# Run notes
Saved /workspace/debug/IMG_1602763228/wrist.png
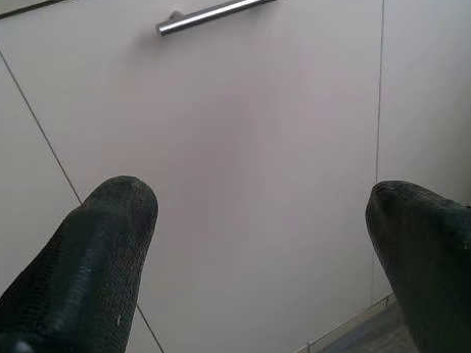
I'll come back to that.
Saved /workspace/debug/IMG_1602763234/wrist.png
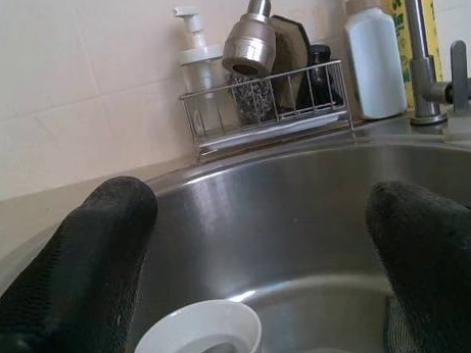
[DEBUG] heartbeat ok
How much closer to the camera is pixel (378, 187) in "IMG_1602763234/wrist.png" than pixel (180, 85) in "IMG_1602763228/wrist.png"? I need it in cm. 29.0 centimetres
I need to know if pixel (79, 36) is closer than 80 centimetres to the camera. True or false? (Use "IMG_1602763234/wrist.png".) true
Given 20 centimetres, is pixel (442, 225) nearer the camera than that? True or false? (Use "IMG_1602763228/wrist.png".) true
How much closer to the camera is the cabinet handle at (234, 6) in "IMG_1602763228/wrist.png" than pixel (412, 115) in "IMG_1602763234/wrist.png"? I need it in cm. 14.6 centimetres
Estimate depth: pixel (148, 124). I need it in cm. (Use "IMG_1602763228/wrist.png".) approximately 40.0 centimetres
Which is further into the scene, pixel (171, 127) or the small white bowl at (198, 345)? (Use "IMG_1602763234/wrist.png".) pixel (171, 127)
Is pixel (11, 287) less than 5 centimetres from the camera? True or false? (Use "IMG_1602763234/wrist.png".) false
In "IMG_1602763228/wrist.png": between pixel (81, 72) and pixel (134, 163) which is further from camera pixel (134, 163)
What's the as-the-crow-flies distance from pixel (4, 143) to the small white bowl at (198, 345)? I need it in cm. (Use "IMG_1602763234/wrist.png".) approximately 39.4 centimetres
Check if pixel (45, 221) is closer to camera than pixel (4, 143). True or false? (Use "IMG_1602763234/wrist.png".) true
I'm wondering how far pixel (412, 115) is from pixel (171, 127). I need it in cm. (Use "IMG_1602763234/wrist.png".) approximately 30.9 centimetres
